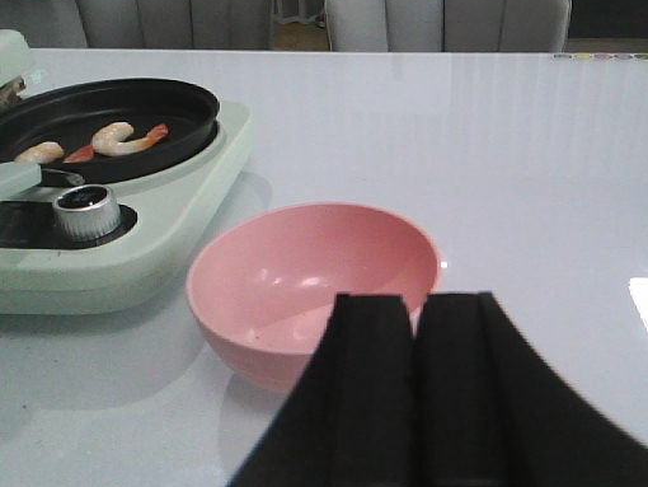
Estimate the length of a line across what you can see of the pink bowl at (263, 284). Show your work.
True size ≈ 13.3 cm
Edges: (208, 340), (406, 219)
Size in the image = √((406 − 208)² + (340 − 219)²) = 232 px
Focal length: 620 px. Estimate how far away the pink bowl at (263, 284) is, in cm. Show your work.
Distance from the camera = focal length × true size ÷ size in the image = 620 × 13.3 ÷ 232 = 35.5 cm
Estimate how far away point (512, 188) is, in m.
0.54
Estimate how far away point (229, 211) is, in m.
0.50
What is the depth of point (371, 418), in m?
0.08
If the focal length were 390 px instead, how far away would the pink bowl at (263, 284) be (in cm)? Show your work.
Distance from the camera = focal length × true size ÷ size in the image = 390 × 13.3 ÷ 232 = 22.4 cm
